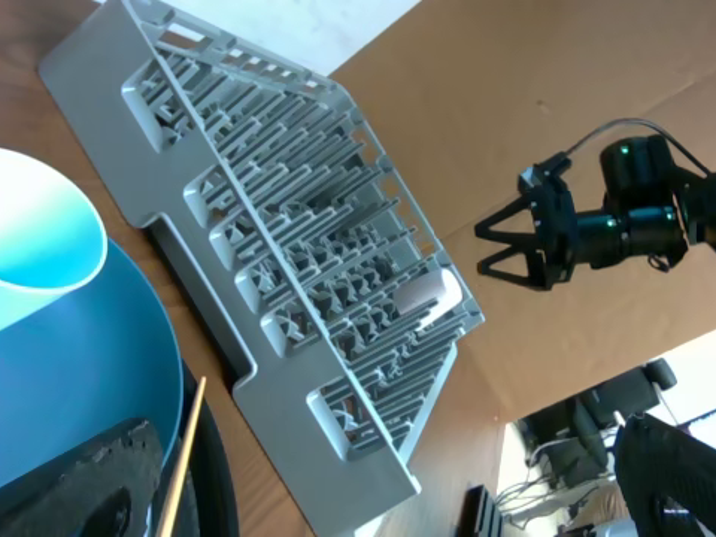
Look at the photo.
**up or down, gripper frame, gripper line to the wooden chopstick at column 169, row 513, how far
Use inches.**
7.1 inches down

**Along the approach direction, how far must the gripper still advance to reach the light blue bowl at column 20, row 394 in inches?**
5.2 inches

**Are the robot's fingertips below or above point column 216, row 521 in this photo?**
above

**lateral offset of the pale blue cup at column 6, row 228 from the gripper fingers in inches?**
8.0 inches to the left

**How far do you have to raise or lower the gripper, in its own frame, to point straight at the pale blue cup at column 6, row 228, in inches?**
0.8 inches down

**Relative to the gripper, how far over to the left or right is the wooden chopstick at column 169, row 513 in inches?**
5.1 inches to the left

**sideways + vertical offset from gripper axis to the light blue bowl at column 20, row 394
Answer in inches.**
7.9 inches to the left / 4.1 inches down

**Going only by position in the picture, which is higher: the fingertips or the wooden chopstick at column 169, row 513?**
the fingertips

